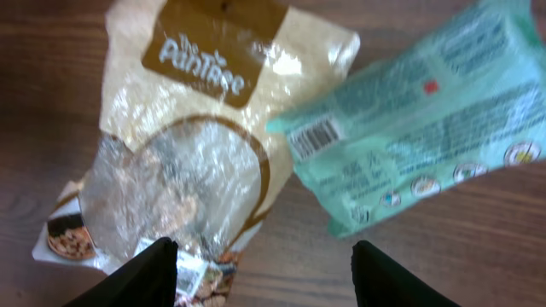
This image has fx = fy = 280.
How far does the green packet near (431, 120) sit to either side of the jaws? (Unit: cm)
7.2 centimetres to the right

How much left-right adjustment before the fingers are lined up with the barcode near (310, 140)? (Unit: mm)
21 millimetres to the right

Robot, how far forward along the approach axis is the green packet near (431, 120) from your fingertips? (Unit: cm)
4.7 centimetres

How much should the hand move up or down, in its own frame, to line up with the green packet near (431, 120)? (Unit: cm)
3.3 centimetres up

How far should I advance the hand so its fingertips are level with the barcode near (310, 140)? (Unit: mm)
67 millimetres

